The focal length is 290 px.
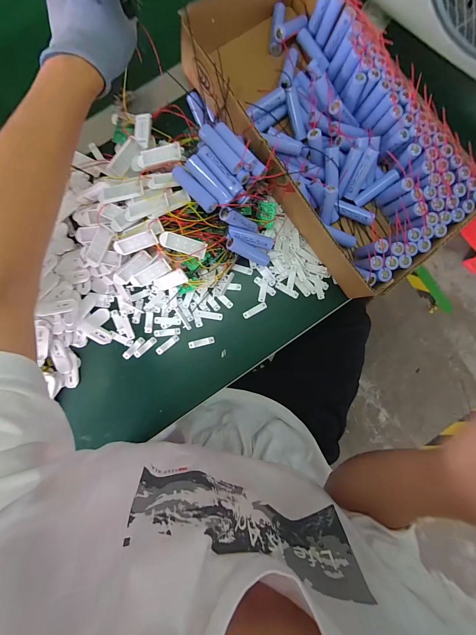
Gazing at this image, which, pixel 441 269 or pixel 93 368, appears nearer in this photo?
pixel 93 368

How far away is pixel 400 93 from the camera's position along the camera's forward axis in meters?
0.38

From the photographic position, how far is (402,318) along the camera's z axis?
1.17 m

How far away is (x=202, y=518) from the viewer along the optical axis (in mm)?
252

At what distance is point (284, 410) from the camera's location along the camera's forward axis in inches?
22.92

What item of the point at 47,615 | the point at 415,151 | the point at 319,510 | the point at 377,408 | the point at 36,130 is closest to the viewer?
the point at 47,615

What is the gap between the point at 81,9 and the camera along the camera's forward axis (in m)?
0.28

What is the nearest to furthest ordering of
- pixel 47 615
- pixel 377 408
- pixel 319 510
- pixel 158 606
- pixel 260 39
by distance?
pixel 47 615
pixel 158 606
pixel 319 510
pixel 260 39
pixel 377 408

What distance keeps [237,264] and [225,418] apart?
284mm

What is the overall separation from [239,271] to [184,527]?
30.9cm

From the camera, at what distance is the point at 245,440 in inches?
19.83

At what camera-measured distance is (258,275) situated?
437 millimetres

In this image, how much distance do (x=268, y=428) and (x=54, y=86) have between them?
53.9 cm

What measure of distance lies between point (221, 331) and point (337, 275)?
0.625 feet

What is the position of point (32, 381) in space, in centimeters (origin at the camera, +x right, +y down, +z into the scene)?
(-15.6, 4.9, 22.3)

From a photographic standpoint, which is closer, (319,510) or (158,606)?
(158,606)

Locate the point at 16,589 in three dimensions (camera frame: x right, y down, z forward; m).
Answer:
(-0.114, 0.140, 0.151)

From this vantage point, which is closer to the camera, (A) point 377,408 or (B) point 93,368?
(B) point 93,368

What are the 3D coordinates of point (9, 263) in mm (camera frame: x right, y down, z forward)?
(-184, -43, 236)

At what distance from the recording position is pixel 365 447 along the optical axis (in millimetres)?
1126

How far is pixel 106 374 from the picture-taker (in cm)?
42.2

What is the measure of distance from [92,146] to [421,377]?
1.26 m

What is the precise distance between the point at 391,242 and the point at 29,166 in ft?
1.28
